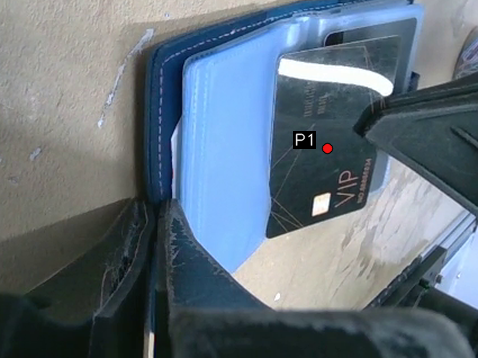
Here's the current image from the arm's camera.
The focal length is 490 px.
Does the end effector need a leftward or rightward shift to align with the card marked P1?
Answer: right
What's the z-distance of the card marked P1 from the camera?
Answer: 201 millimeters
